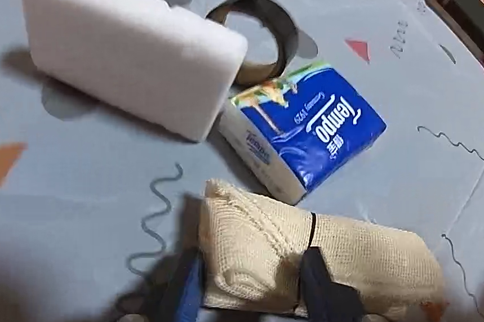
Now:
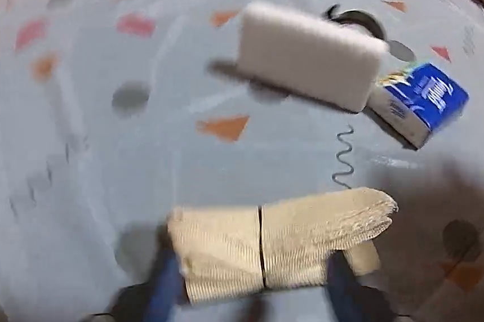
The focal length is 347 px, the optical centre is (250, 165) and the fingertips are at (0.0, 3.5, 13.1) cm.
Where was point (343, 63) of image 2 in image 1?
[166, 64]
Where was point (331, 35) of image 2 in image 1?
[147, 19]
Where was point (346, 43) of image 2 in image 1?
[169, 34]
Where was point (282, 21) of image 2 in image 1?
out of view
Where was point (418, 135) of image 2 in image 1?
[289, 193]
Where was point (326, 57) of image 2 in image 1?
[140, 54]
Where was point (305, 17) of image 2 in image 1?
out of view
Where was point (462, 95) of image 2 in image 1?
[375, 125]
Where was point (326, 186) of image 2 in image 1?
[112, 277]
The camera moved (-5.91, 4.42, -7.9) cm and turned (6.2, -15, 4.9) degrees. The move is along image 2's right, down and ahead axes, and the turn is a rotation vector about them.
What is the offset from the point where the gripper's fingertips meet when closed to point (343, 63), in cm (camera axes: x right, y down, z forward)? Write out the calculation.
Same point in image 1: (166, 64)
Lens distortion: too large to triangulate
Estimated depth ≈ 20.3 cm
Right of the camera ≈ 5.7 cm
Down from the camera ≈ -6.4 cm
Offset = (right, down, depth) − fingertips = (5.7, -6.4, 20.3) − (0.0, 3.5, 13.1) = (5.7, -9.9, 7.2) cm
Would the fingertips close on that exact spot? no
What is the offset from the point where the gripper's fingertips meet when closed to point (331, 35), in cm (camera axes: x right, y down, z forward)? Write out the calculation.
Same point in image 1: (147, 19)
Lens distortion: too large to triangulate
Estimated depth ≈ 19.6 cm
Right of the camera ≈ 4.9 cm
Down from the camera ≈ -7.9 cm
Offset = (right, down, depth) − fingertips = (4.9, -7.9, 19.6) − (0.0, 3.5, 13.1) = (4.9, -11.4, 6.5) cm
Would the fingertips close on that exact spot? no
